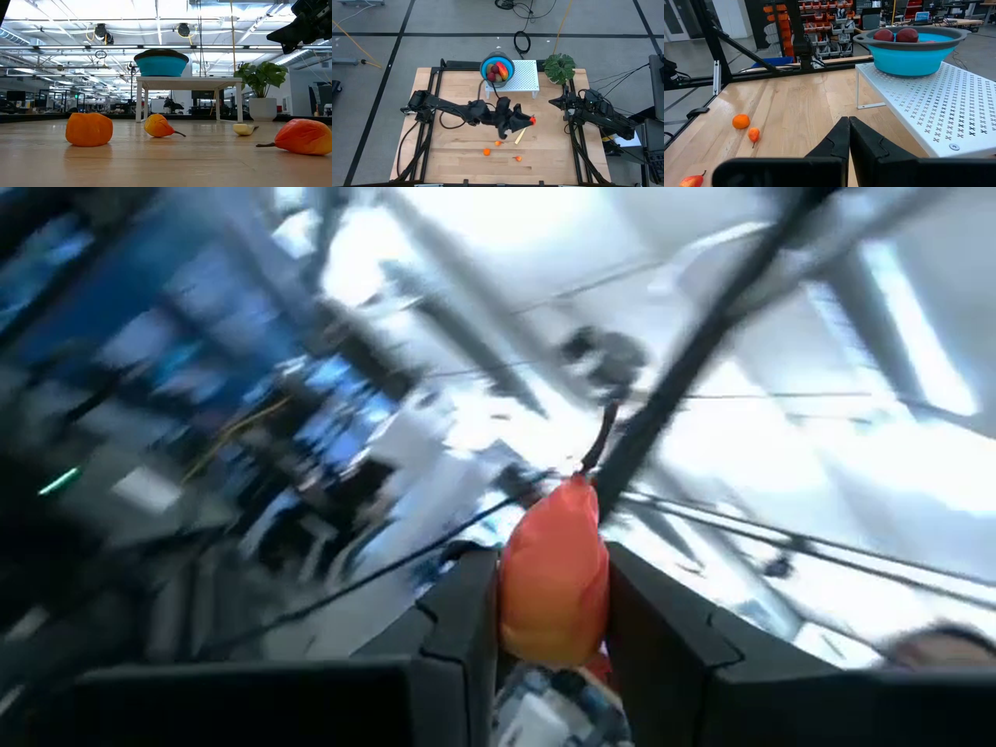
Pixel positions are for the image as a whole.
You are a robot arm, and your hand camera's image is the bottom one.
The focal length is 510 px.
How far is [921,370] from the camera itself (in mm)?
2115

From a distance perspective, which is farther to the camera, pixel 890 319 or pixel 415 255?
pixel 415 255

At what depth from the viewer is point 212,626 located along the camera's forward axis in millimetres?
771

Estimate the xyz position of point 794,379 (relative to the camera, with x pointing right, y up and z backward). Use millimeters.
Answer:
(1636, 514, -2799)

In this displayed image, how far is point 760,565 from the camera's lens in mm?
4311

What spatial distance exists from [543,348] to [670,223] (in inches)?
62.18

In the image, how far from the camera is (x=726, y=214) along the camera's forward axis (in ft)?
7.374

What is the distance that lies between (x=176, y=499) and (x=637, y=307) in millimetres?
2719

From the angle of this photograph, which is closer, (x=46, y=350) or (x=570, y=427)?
(x=46, y=350)

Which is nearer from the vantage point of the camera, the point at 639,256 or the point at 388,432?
the point at 639,256

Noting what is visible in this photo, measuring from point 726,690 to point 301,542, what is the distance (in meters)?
3.661

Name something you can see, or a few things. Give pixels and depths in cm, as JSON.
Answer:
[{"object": "tiny orange fruit", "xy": [555, 575], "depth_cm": 8.9}]

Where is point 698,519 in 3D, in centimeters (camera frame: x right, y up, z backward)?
(168.8, -40.1, -433.2)

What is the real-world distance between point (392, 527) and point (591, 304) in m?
2.133

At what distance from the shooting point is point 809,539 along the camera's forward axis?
12.288ft

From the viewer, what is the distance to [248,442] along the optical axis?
3.294 meters

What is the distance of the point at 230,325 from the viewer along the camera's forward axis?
993 mm

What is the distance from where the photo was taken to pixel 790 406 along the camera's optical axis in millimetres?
2922
